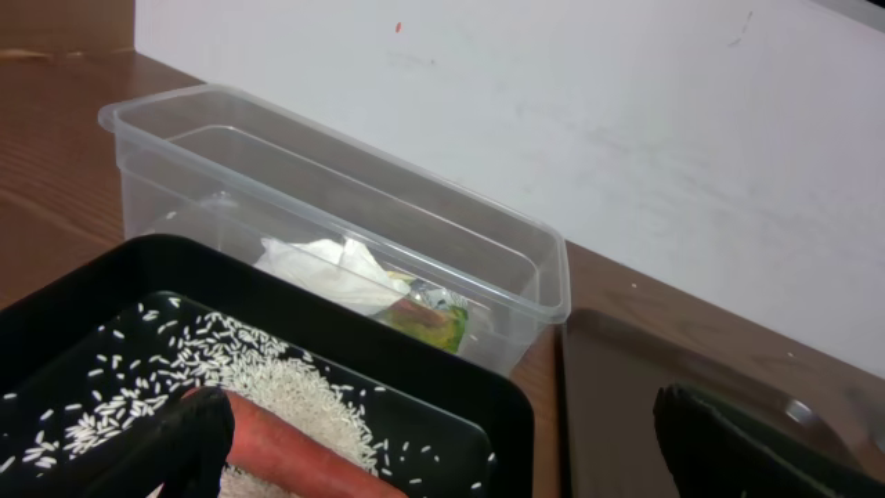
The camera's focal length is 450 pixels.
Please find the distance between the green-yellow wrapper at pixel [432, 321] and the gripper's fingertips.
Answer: around 0.219 metres
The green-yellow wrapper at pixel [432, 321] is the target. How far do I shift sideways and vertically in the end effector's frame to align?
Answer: left 0.008 metres, then down 0.111 metres
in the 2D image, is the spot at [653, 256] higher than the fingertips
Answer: yes
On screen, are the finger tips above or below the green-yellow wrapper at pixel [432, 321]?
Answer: below
